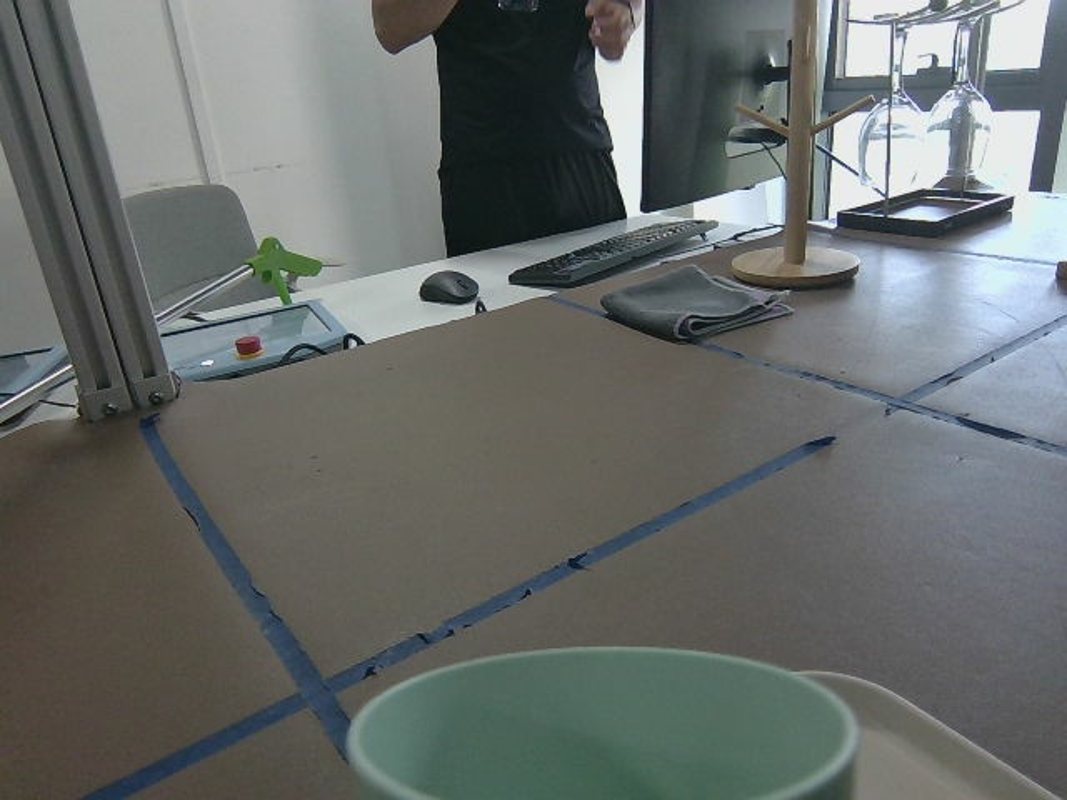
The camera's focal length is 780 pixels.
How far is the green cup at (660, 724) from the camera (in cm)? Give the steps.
Real span ≈ 12.1 cm
Endpoints: (352, 724), (854, 724)
Span in the image = 854 - 352 = 502 px
Depth = focal length * real span / span in the image = 780 * 12.1 / 502 = 18.8 cm
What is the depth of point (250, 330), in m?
1.07
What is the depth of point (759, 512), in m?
0.40
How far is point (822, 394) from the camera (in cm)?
52.6
